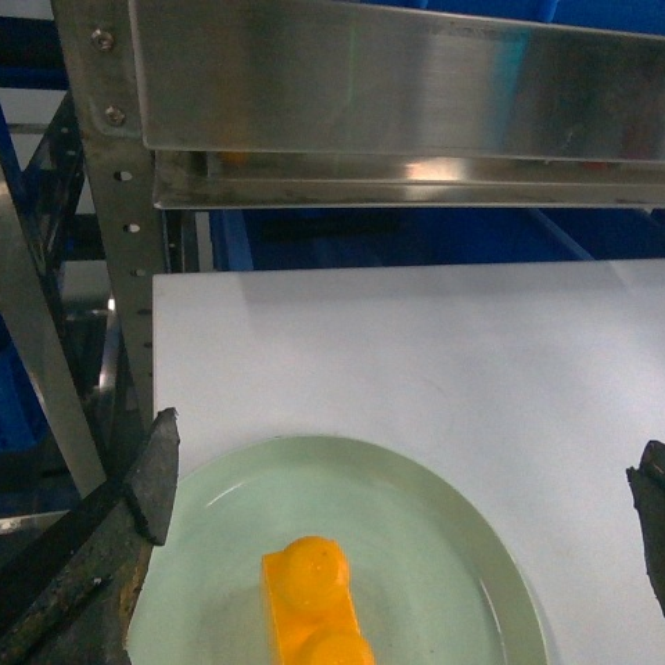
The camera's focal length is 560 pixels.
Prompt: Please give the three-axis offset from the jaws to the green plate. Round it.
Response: 1 inch to the right, 6 inches down, 3 inches forward

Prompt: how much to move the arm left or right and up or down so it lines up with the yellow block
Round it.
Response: 1 inch to the left, 4 inches down

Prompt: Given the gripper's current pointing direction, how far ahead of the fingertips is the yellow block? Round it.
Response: 2 inches

